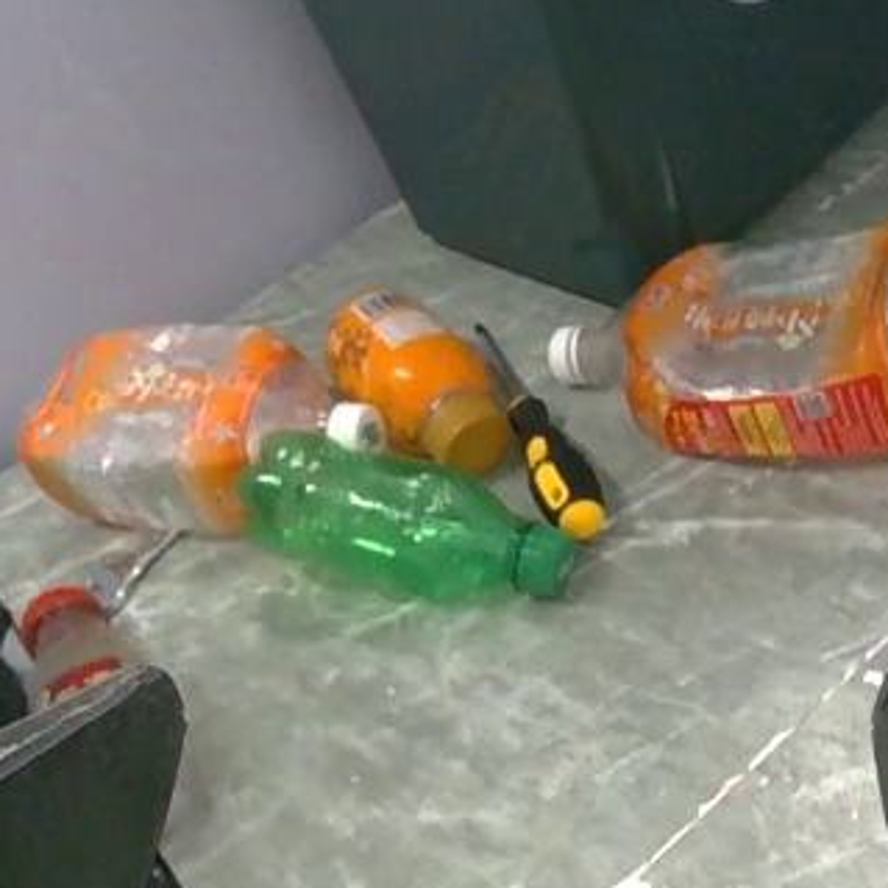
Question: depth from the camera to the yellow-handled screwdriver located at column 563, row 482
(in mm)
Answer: roughly 554 millimetres

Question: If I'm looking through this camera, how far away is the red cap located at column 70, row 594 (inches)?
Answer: roughly 23.1 inches

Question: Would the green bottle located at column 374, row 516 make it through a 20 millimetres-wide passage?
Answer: no

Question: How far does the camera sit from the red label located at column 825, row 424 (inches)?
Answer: roughly 20.7 inches

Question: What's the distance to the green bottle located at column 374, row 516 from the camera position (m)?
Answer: roughly 0.545 metres

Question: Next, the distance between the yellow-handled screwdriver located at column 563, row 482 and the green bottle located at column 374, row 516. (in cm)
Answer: roughly 8.7 centimetres

